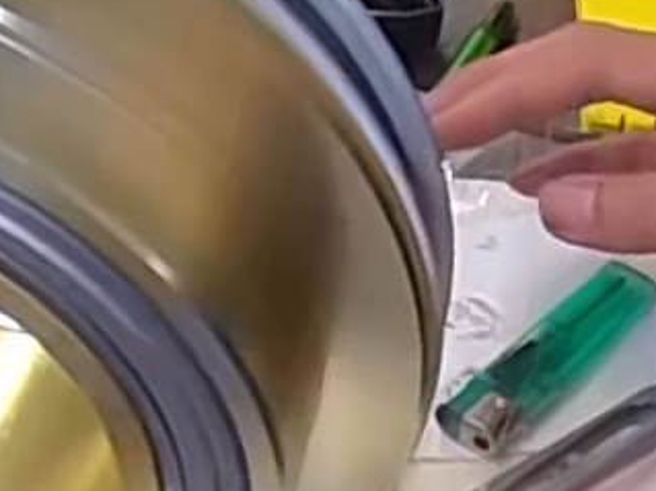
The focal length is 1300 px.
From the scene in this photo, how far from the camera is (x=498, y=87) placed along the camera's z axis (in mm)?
328

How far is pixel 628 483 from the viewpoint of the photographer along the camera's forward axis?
12.61 inches

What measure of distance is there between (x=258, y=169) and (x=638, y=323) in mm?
251

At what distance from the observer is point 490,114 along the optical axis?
0.327m

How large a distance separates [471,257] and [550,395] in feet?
0.224

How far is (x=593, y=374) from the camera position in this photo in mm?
349

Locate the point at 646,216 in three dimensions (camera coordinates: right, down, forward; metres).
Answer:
(0.075, -0.007, 0.303)

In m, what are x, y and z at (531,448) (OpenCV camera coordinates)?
(0.053, 0.053, 0.334)

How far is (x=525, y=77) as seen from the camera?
1.069 ft

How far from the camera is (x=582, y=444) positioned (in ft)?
1.077

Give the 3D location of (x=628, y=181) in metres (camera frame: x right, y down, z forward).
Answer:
(0.071, -0.015, 0.305)

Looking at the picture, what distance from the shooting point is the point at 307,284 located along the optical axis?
0.147 metres

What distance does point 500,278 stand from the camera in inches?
15.65

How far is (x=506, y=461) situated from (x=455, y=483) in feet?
0.051

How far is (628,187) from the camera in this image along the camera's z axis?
0.305 meters
